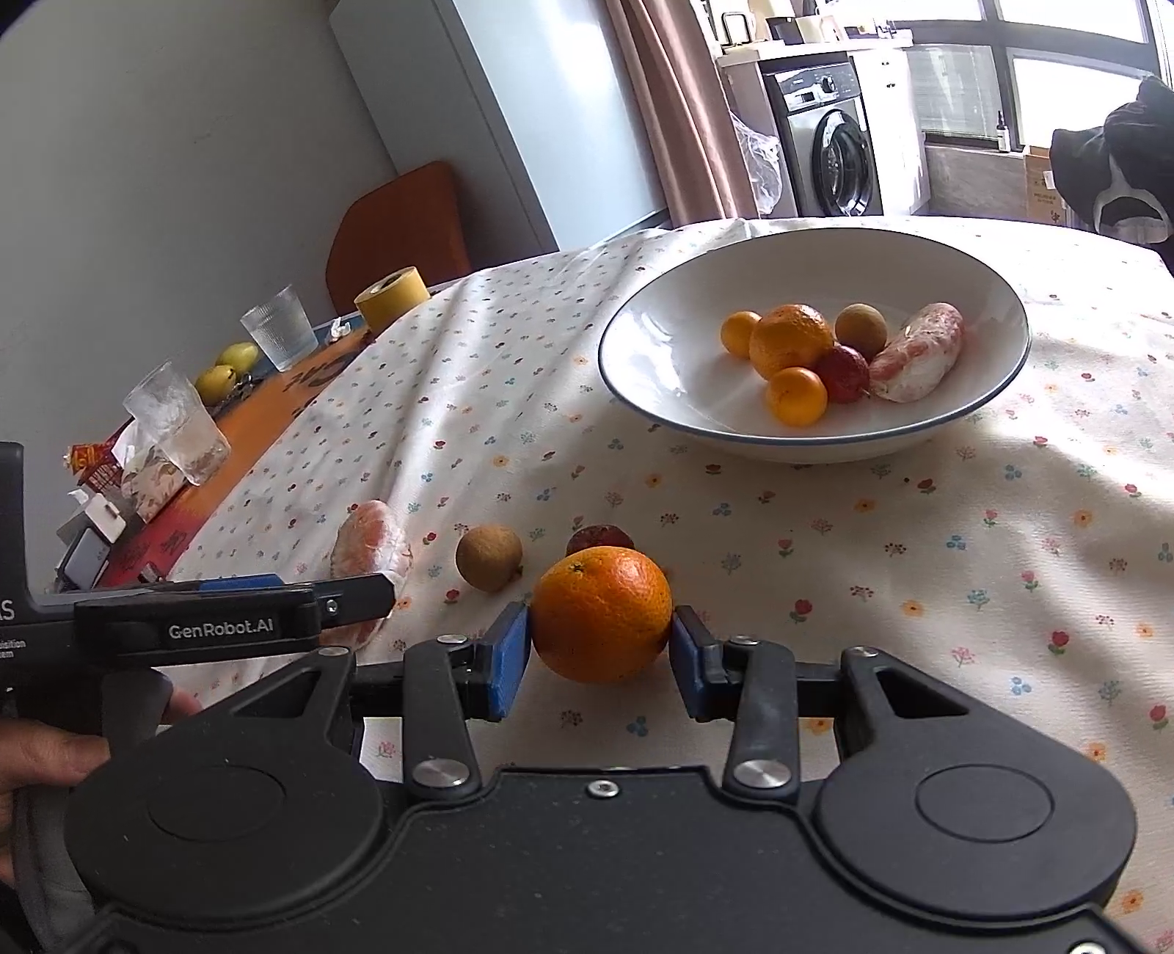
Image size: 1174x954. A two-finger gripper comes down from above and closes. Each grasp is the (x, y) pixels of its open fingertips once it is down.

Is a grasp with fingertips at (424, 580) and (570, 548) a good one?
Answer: Yes

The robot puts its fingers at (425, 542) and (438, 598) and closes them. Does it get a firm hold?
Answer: No

